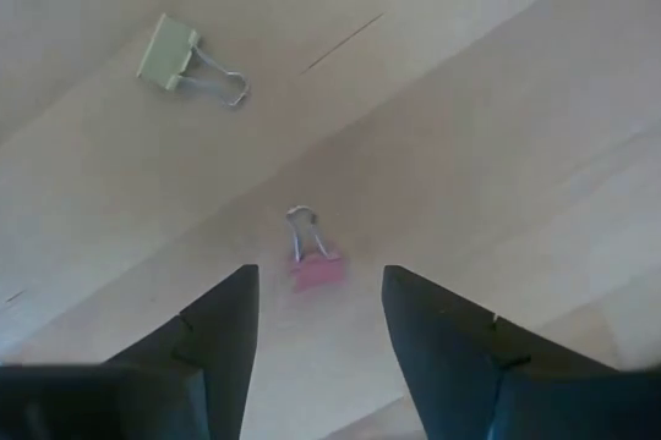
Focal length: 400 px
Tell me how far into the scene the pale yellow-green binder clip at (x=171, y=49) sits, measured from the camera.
9.2 centimeters
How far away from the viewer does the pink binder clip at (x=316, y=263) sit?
12.0 centimeters
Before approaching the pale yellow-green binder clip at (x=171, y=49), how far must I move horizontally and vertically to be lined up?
3.5 centimeters left, 6.1 centimeters up
